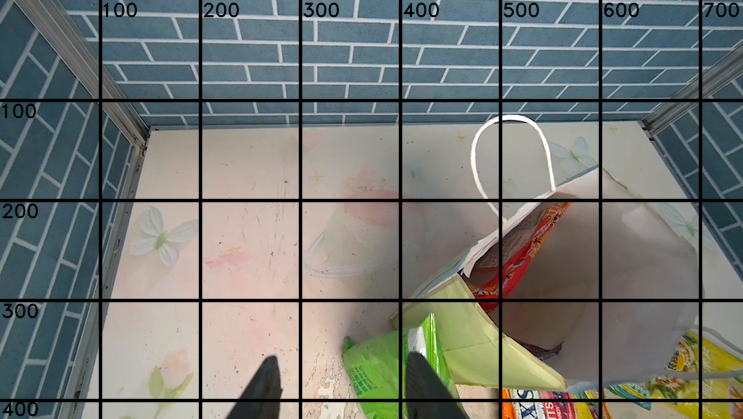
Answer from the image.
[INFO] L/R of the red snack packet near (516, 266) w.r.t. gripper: right
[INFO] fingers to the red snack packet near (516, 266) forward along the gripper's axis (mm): 195
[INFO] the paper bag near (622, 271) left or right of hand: right
